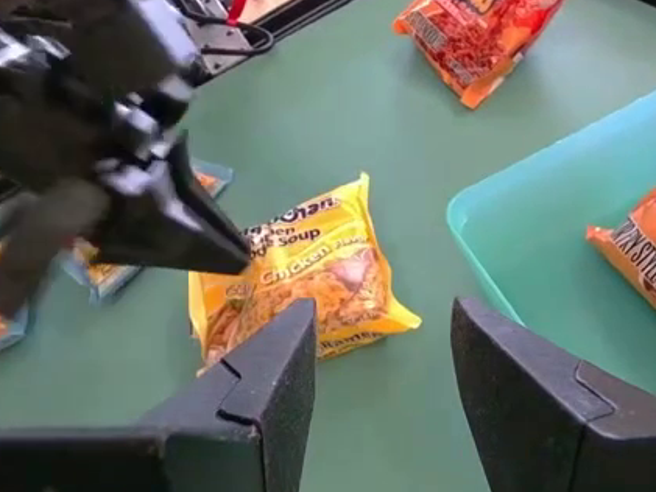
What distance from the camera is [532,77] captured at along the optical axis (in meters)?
0.388

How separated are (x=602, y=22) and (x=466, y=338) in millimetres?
405

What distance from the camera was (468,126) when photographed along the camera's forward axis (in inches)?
15.09

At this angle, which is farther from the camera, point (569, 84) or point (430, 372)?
point (569, 84)

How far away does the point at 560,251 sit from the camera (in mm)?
297

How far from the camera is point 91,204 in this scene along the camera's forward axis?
21.5 cm

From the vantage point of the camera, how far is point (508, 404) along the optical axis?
80mm

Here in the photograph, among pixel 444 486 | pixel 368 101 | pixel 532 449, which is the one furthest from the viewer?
pixel 368 101

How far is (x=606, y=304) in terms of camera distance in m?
0.270

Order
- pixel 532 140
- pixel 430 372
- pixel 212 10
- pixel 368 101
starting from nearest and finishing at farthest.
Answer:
pixel 430 372 → pixel 532 140 → pixel 368 101 → pixel 212 10

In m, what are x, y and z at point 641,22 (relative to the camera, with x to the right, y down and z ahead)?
(0.242, -0.173, 0.378)

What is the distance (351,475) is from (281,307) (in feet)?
0.318

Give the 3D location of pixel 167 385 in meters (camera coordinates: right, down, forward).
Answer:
(-0.108, 0.094, 0.348)

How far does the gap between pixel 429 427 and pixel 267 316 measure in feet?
0.350

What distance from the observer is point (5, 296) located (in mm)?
179

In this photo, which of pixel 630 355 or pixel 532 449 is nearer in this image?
pixel 532 449

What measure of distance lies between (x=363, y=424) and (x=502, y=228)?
133mm

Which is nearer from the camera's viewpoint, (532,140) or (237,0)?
(532,140)

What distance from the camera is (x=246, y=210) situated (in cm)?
41.8

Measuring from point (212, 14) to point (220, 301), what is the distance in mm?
409

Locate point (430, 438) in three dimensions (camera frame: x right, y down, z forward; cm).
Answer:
(5.4, 10.1, 26.6)

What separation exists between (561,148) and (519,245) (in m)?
0.067

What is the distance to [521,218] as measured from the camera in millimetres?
277
